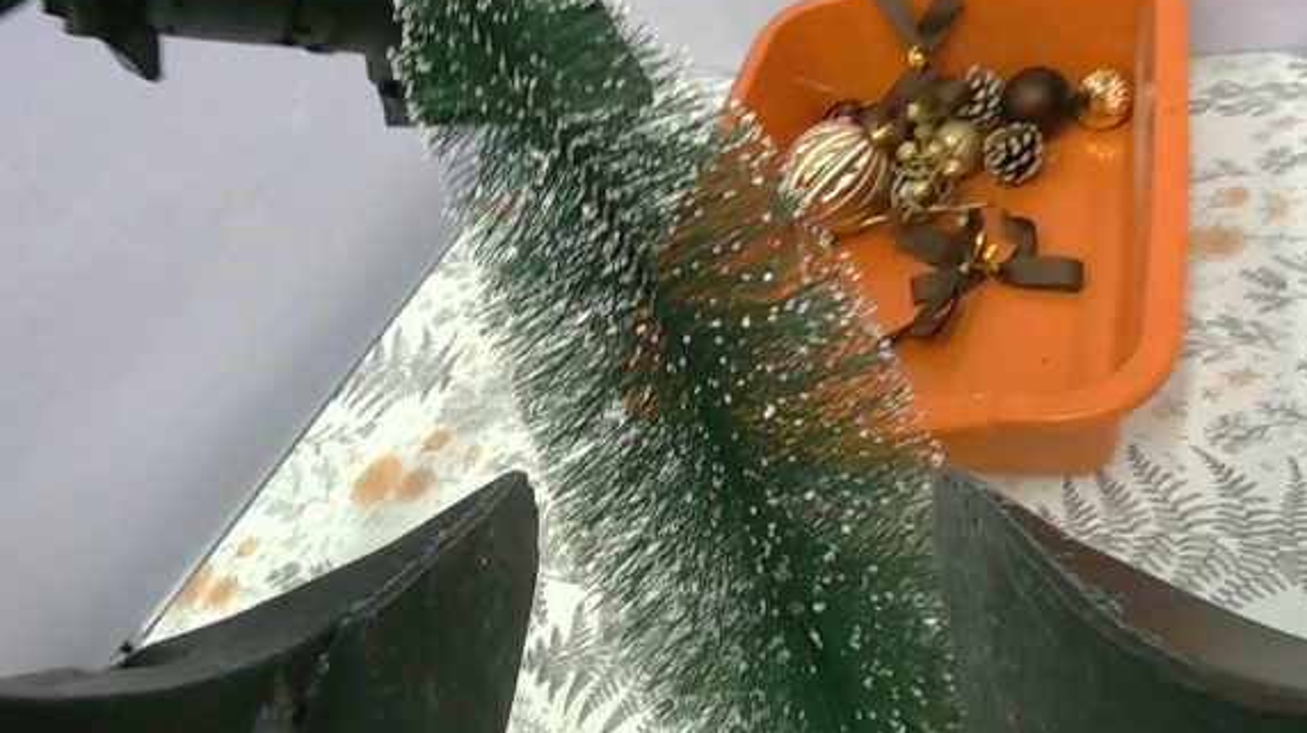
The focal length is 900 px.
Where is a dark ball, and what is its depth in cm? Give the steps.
Location: (1038, 97)
Opposite edges: (1005, 86), (1074, 110)
Span in pixels = sqrt((1074 - 1005)**2 + (110 - 86)**2) = 73 px
True span ~ 4.9 cm
Distance from the camera = focal length * true span / span in pixels = 900 * 4.9 / 73 = 60.4 cm
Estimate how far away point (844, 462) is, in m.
0.217
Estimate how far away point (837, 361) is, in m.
0.217
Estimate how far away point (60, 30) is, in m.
0.639
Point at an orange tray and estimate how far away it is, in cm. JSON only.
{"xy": [1047, 348], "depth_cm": 51.3}
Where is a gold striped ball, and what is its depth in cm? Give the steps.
Location: (839, 172)
Opposite edges: (838, 122), (838, 234)
Span in pixels = 234 - 122 = 112 px
True span ~ 7.3 cm
Distance from the camera = focal length * true span / span in pixels = 900 * 7.3 / 112 = 58.7 cm
